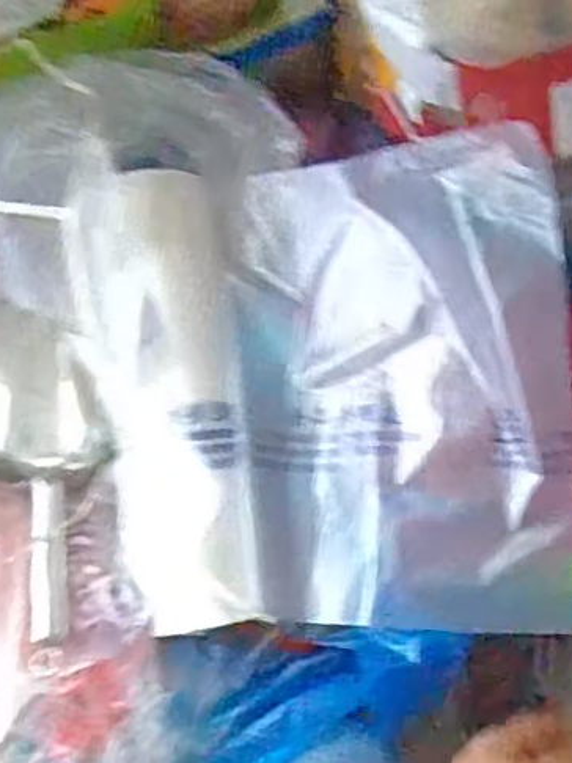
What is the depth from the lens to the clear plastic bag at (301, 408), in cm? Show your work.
Opposite edges: (441, 135), (445, 632)
True size across the view ≈ 25.6 cm
Apparent size = √((445 - 441)² + (632 - 135)²) = 497 px
Focal length ≈ 890 px
Depth = focal length · true size / apparent size = 890 · 25.6 / 497 = 45.8 cm
